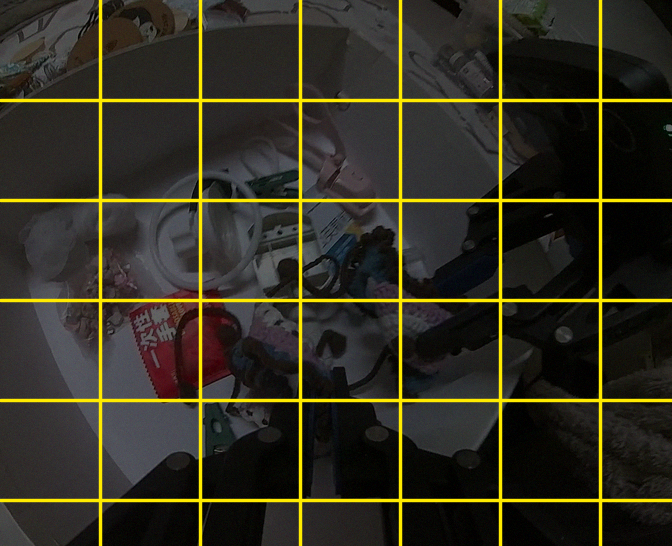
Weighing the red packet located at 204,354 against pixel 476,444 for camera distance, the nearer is pixel 476,444.
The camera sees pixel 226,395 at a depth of 0.170 metres.
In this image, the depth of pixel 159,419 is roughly 0.146 metres.
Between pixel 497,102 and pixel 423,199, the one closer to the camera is pixel 423,199.
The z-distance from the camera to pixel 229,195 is 0.198 metres.
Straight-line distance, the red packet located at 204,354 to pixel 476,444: 0.163 metres.
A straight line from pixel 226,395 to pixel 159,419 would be 0.050 metres long.
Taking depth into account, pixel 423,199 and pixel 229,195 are 0.157 metres apart.
